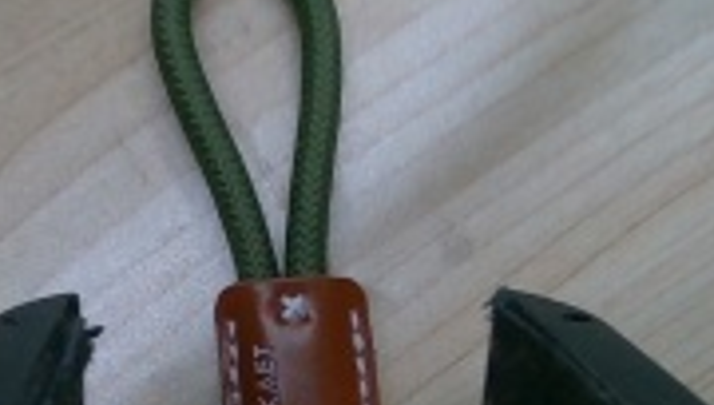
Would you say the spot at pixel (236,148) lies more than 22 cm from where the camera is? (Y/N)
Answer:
N
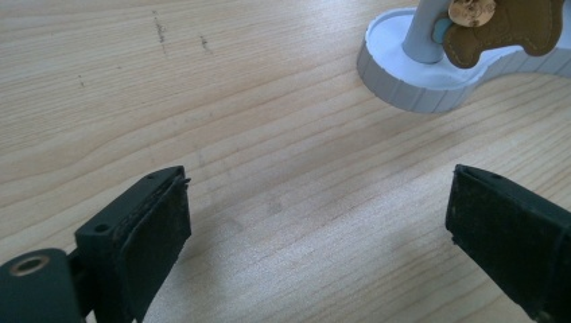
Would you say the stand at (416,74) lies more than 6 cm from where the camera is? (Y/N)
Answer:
Y
